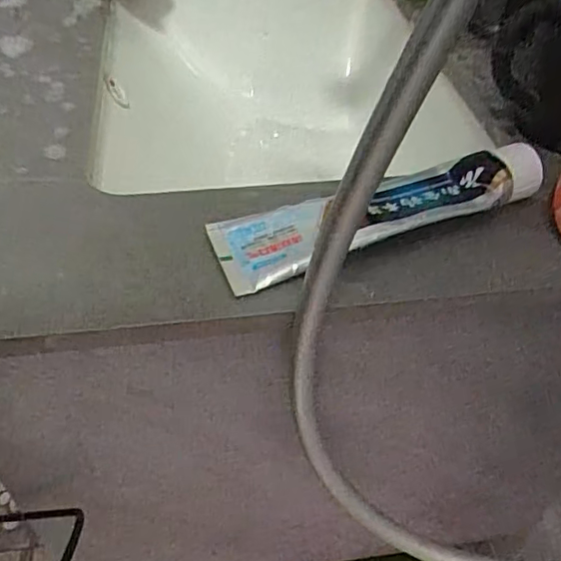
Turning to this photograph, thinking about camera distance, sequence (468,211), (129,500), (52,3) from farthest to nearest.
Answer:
(52,3)
(129,500)
(468,211)

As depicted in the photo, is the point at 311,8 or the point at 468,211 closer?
the point at 468,211

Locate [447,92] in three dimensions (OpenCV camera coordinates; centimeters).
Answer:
(12.3, -13.8, 43.3)

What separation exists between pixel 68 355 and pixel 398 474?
0.300 meters

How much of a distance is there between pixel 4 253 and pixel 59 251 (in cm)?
3.0

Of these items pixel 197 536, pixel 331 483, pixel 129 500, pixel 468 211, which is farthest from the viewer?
pixel 197 536

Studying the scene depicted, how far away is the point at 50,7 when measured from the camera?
561 mm

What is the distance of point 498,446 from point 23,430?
13.92 inches

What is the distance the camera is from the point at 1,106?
40.8 cm

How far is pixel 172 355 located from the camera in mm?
304

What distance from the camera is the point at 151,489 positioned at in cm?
42.7

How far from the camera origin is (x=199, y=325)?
0.286 meters

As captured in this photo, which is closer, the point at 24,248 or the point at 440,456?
the point at 24,248

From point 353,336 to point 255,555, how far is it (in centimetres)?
32.6

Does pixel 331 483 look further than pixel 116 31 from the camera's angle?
No

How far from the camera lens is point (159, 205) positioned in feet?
1.121

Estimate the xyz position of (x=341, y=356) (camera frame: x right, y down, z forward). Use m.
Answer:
(0.035, 0.044, 0.340)

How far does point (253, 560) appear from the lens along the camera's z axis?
21.85 inches

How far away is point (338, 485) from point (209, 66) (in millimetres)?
647

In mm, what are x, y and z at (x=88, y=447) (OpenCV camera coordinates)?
(-123, 107, 378)

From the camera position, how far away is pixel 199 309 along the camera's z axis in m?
0.287

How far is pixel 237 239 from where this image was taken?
0.319m

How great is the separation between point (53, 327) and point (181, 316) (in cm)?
5.9
